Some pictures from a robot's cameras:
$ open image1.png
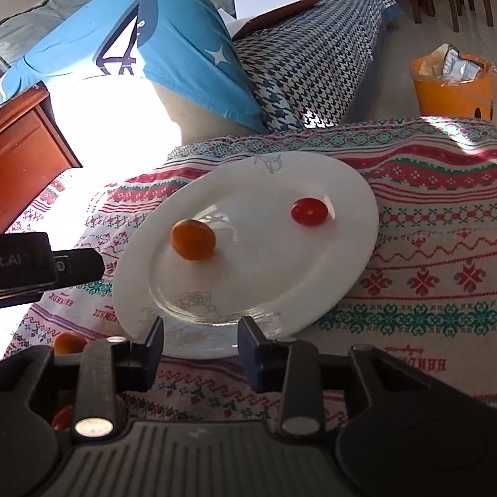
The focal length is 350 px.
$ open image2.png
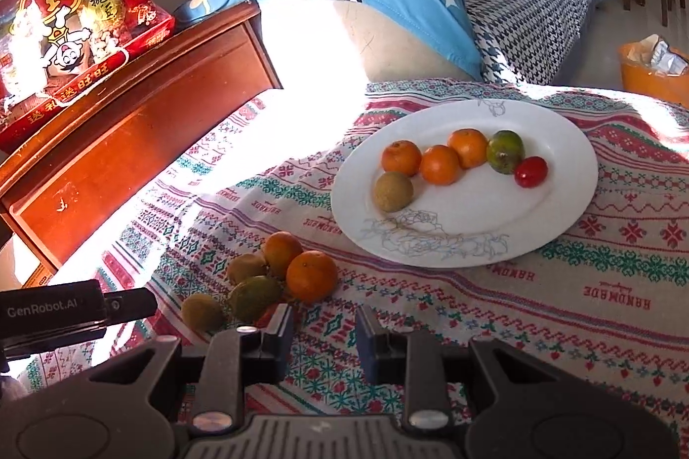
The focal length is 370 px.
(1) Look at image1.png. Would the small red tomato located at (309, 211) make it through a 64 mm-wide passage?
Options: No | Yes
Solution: Yes
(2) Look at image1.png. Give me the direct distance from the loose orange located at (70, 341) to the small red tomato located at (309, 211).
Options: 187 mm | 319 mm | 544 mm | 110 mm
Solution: 187 mm
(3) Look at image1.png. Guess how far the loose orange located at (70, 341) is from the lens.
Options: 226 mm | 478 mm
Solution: 226 mm
